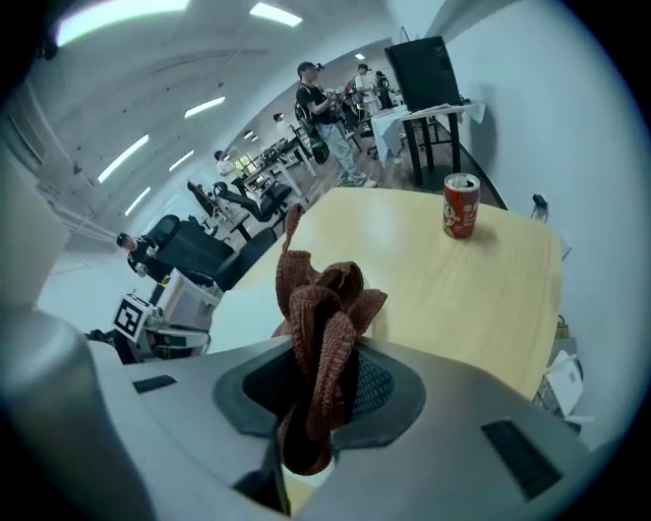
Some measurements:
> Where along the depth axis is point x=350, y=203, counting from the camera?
40.8 cm
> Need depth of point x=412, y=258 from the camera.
22.0 cm
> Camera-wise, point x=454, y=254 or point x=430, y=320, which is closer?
Point x=430, y=320
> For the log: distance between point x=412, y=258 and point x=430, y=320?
9.8 cm
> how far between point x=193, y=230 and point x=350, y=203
137.8 cm
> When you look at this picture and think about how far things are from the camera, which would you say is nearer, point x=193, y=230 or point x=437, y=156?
Point x=193, y=230
